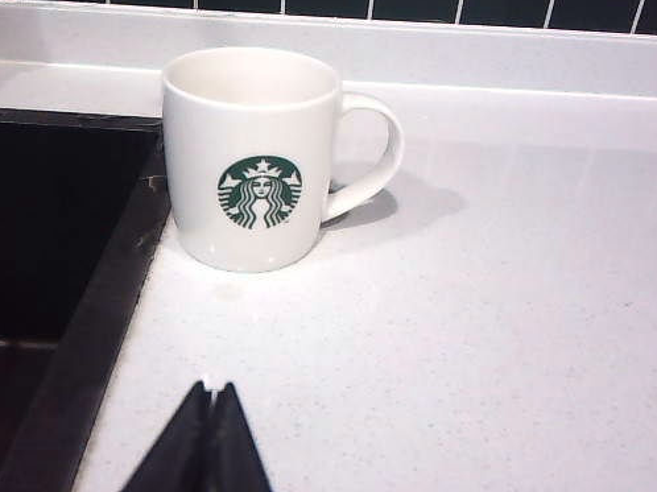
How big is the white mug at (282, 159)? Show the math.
True size ≈ 12.2 cm
Endpoints: (166, 159), (400, 159)
Apparent size = 400 - 166 = 234 px
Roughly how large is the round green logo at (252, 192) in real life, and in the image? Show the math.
True size ≈ 3.8 cm
Endpoints: (218, 192), (300, 192)
Apparent size = 300 - 218 = 82 px
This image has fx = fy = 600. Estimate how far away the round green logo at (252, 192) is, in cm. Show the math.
Distance from the camera = focal length * true size / apparent size = 600 * 3.8 / 82 = 27.8 cm
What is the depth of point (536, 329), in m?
0.27
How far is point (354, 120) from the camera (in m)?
0.48
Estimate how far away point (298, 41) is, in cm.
53.2
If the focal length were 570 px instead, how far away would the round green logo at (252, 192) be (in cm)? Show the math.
Distance from the camera = focal length * true size / apparent size = 570 * 3.8 / 82 = 26.4 cm
